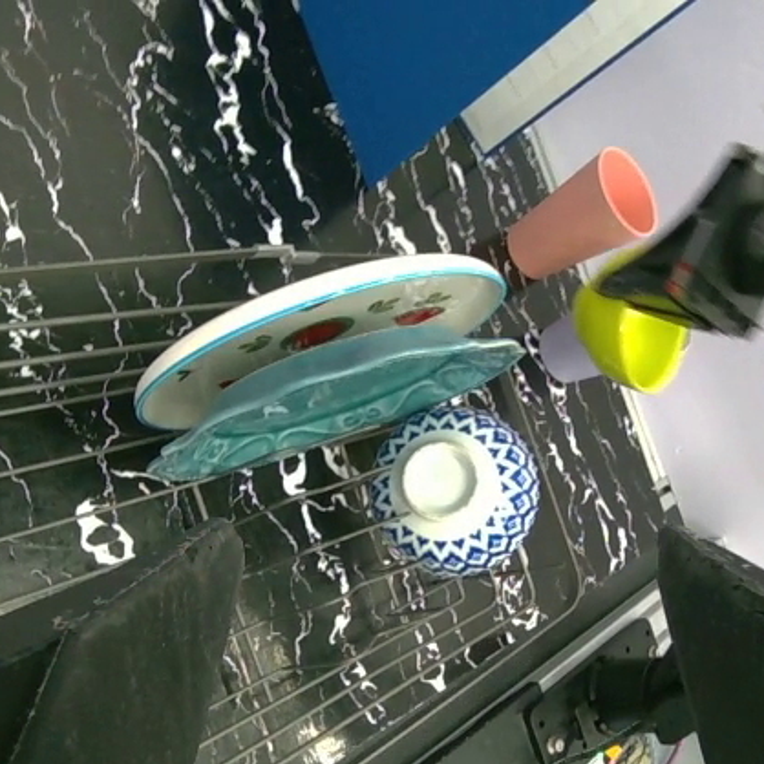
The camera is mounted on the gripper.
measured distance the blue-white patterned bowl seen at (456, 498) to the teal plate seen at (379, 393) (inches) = 3.3
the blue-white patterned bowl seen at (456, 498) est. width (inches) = 4.2
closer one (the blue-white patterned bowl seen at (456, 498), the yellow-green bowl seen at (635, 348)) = blue-white patterned bowl
